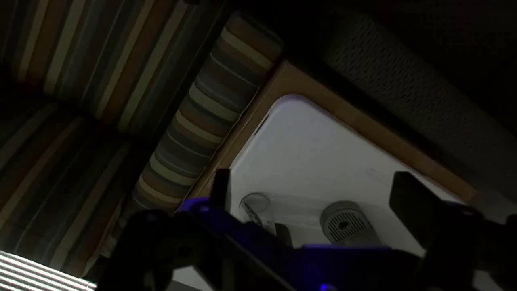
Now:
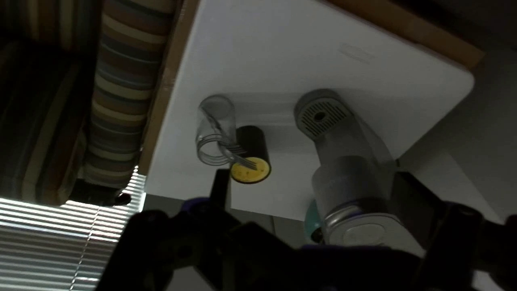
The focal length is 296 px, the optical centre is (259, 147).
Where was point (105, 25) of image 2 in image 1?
[176, 121]
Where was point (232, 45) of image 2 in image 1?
[282, 155]
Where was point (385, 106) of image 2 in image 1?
[397, 223]
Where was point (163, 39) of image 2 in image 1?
[220, 139]
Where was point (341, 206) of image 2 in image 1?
out of view
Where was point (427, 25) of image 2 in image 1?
[433, 163]
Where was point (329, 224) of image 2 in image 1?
out of view
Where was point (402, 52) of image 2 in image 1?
hidden
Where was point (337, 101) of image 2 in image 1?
[359, 214]
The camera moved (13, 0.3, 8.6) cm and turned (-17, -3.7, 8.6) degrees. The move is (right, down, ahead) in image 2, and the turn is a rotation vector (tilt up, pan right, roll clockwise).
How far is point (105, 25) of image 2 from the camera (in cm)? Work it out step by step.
In image 1: (176, 121)
Lens distortion: small
Corrected for the turn = (176, 121) rotated by (17, 3.7, -8.6) degrees = (182, 41)
Parallax in x = 182 − 105 = 77 px
Pixels from centre = 182 − 259 = -77 px
Depth = (focal length × move right − pixels from centre × move ahead) ÷ parallax = (296 × 13 − (-77) × 8.6) ÷ 77 = (3848 − (-662.2)) ÷ 77 = 4510.2 ÷ 77 = 58.6 cm
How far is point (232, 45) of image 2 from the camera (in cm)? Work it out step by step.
In image 1: (282, 155)
Lens distortion: small
Corrected for the turn = (282, 155) rotated by (17, 3.7, -8.6) degrees = (297, 60)
Parallax in x = 297 − 232 = 65 px
Pixels from centre = 297 − 259 = 38 px
Depth = (focal length × move right − pixels from centre × move ahead) ÷ parallax = (296 × 13 − 38 × 8.6) ÷ 65 = (3848 − 326.8) ÷ 65 = 3521.2 ÷ 65 = 54.2 cm
